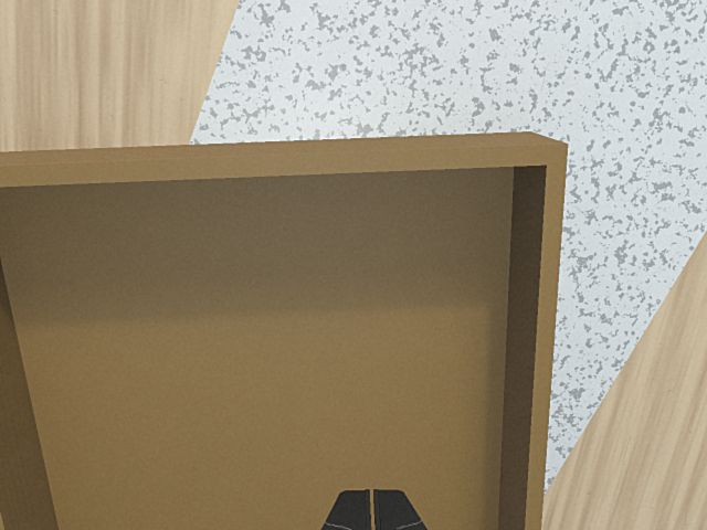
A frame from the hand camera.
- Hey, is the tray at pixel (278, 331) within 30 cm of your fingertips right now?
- Yep
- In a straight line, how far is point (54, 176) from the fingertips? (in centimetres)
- 16 cm
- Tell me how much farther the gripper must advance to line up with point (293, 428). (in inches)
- 6 in
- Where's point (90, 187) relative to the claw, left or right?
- Left
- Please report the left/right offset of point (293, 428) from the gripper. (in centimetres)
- 3 cm left
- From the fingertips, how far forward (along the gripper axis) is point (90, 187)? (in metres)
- 0.14 m
